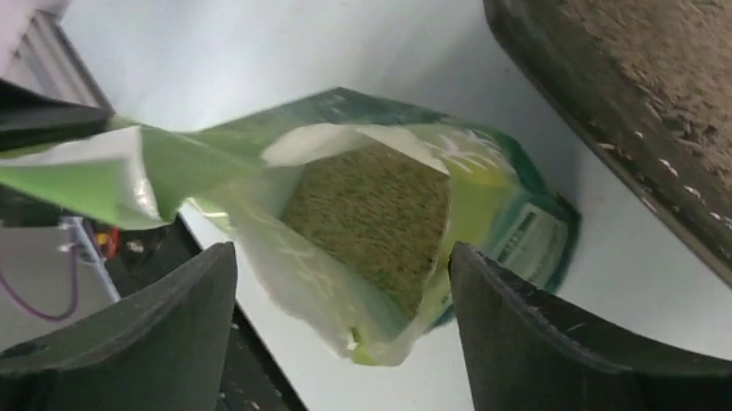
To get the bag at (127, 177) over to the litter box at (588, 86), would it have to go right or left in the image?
Right.

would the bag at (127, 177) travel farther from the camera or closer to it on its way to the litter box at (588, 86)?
Farther.

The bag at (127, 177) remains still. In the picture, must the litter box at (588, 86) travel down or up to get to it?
Down.

